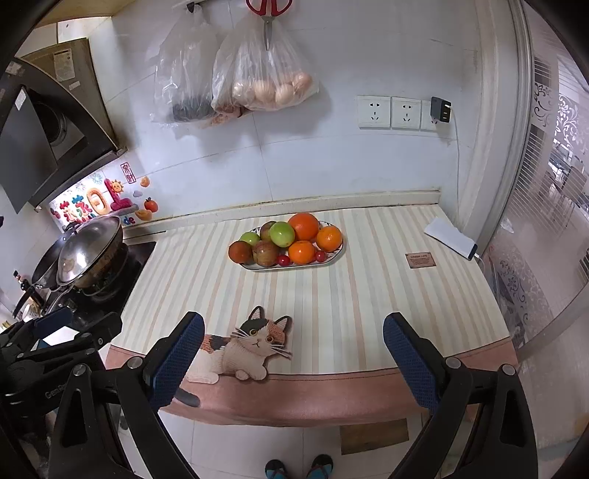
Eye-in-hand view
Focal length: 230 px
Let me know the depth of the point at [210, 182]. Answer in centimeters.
~64.0cm
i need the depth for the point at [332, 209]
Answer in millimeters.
~687mm
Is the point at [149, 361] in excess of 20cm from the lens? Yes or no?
no
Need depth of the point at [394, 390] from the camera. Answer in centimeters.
~30.8cm
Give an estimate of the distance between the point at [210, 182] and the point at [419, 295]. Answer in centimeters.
~64.1cm
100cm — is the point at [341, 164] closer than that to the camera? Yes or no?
yes
